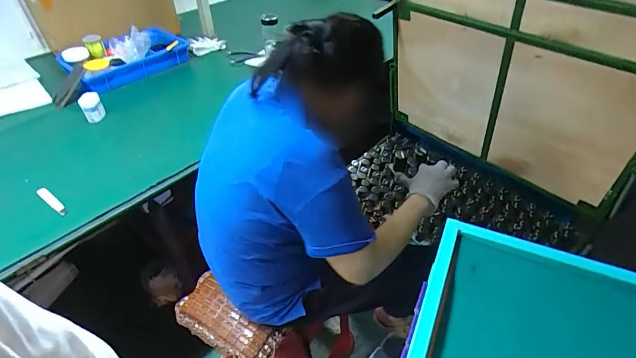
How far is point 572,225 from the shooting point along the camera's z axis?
132.0 centimetres

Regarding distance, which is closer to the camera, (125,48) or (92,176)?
(92,176)

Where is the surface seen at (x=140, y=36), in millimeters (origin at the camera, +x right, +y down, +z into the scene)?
(-735, -592, 1547)

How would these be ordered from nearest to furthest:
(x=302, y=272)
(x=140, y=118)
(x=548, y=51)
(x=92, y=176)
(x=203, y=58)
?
(x=302, y=272), (x=548, y=51), (x=92, y=176), (x=140, y=118), (x=203, y=58)

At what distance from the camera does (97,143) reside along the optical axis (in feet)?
4.23

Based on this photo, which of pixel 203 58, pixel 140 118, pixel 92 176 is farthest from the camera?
pixel 203 58

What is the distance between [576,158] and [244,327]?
4.110ft

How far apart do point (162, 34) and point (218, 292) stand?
3.887 feet

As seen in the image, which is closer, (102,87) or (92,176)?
(92,176)

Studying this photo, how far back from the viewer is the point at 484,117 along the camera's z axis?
1.47 meters

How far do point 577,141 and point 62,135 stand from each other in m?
1.81

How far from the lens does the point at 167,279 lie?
1.47 meters

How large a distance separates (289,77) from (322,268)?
41.6 cm

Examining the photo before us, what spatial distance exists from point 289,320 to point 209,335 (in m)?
0.24

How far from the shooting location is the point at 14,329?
198mm

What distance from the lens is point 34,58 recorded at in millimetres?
1699

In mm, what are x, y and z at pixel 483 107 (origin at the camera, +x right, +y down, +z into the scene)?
(642, -279, 1450)

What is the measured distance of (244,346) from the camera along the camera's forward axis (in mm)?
926

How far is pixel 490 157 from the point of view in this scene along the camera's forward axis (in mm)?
1506

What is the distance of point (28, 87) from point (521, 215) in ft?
6.60

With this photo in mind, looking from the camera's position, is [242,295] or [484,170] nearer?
[242,295]

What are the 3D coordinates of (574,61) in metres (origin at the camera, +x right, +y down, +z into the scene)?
(0.774, -0.353, 1.125)

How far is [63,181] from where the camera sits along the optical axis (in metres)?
1.27
